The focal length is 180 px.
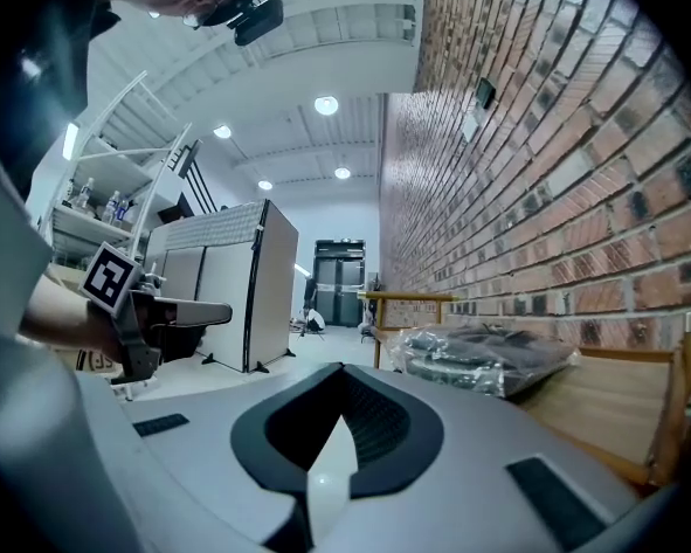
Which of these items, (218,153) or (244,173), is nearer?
(218,153)

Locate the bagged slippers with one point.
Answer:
[491, 358]

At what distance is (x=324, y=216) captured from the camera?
21.101ft

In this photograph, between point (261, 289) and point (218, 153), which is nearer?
point (261, 289)

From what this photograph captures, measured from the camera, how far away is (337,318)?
591.3 centimetres

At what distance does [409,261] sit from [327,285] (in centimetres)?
466.8

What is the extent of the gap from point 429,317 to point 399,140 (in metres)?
2.21

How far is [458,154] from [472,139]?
13.2 centimetres

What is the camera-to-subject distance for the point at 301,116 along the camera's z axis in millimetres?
3898

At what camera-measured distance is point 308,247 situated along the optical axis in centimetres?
630.7

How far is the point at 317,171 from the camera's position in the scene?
6.17 m

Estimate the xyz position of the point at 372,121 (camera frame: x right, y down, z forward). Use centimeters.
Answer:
(78.1, -447.7, 407.3)

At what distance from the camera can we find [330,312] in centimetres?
597.1

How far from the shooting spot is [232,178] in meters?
5.23

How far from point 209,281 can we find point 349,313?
4.65 meters

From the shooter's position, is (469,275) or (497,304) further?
(469,275)

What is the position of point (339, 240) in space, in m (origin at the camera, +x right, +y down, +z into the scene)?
(-0.210, -1.297, 6.212)

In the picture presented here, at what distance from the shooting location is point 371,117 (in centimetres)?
394.9
